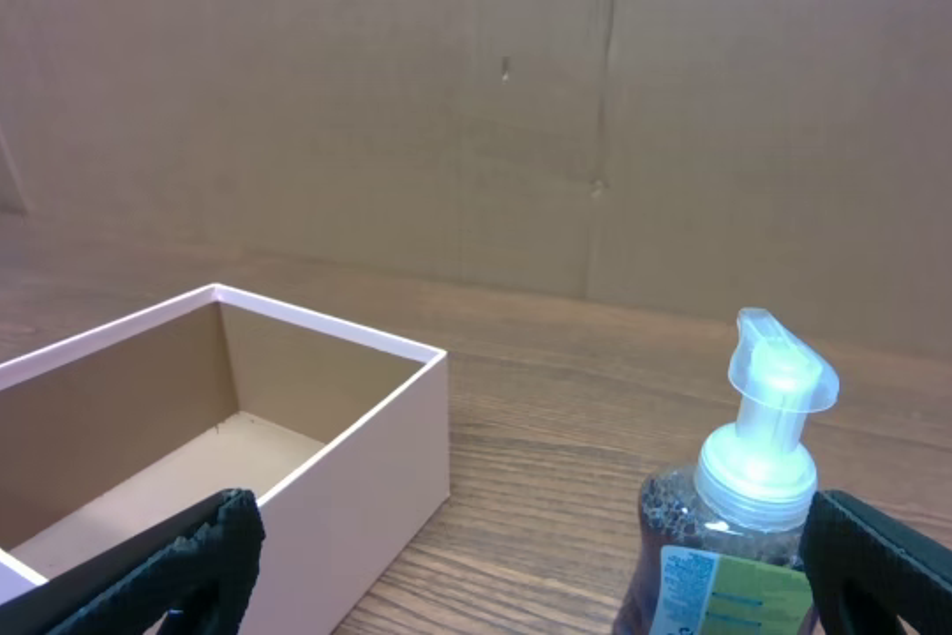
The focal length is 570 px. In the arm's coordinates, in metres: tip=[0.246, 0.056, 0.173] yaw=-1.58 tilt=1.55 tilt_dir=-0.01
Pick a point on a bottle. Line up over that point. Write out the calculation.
Bottle: at (718, 582)
Where the gripper would land: below the image
Gap right in the image ≈ 0.078 m
Gap up in the image ≈ 0.079 m
Image right, in the arm's axes = (cos(yaw), sin(yaw)) = (cos(-1.58), sin(-1.58)) = (-0.009, -1.000)
Image up, in the arm's axes = (-sin(yaw), cos(yaw)) = (1.000, -0.009)
Move = gap right × image right + gap up × image up = 0.078 × (-0.009, -1.000) + 0.079 × (1.000, -0.009) = (0.078, -0.079) m
Goal = tip + move = (0.246, 0.056) + (0.078, -0.079) = (0.324, -0.023) m
Distance to move = √(0.078² + (-0.079)²) = 0.111 m
Lined up to begin with (within 0.02 m)? 0.111 ≥ 0.02, so no
